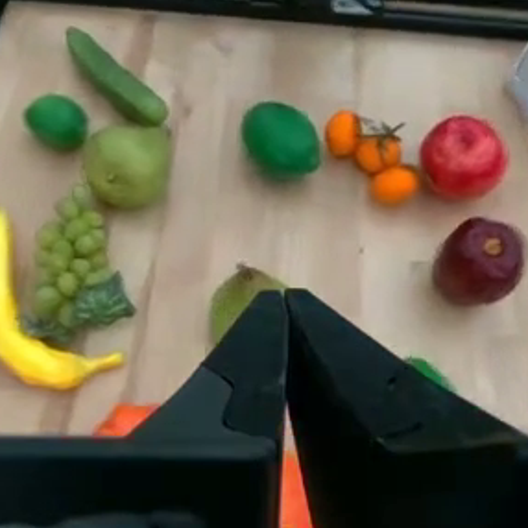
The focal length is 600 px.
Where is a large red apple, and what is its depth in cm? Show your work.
Pixel: (464, 152)
Edge pixels: (444, 120), (481, 195)
Apparent span = √((481 - 444)² + (195 - 120)²) = 84 px
Real span ≈ 7.6 cm
Distance = focal length × real span / apparent span = 600 × 7.6 / 84 = 54.3 cm
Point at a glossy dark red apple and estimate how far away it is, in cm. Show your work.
Pixel: (480, 261)
Edge pixels: (469, 305), (490, 221)
Apparent span = √((490 - 469)² + (305 - 221)²) = 87 px
Real span ≈ 7.2 cm
Distance = focal length × real span / apparent span = 600 × 7.2 / 87 = 49.7 cm
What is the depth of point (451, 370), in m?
0.504
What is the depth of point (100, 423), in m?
0.475
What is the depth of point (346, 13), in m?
0.704
